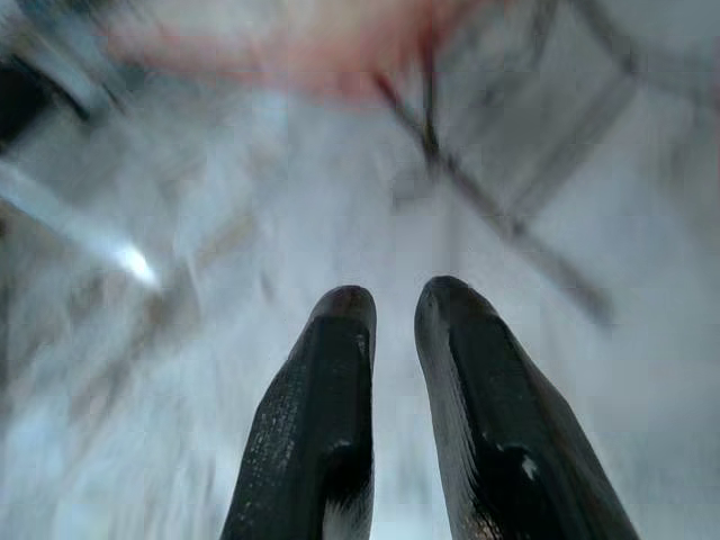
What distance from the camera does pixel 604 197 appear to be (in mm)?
958

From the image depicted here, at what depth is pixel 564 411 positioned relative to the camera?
0.083m

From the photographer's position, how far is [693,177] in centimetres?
90.5

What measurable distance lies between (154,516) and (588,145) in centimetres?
138.2

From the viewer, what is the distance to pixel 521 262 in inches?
38.14

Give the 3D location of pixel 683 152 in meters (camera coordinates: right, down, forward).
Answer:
(0.652, -0.239, 0.929)

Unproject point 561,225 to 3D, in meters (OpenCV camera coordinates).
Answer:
(0.419, -0.092, 0.969)

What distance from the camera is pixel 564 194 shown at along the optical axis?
1003 mm

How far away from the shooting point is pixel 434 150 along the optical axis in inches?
41.17

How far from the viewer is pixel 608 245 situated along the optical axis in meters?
0.916

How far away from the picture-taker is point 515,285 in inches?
37.46

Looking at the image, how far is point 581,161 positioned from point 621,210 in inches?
6.22

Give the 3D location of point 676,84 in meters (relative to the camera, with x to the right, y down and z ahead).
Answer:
(0.686, -0.405, 1.000)

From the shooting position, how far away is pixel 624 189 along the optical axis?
947mm

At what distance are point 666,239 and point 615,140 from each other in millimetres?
259
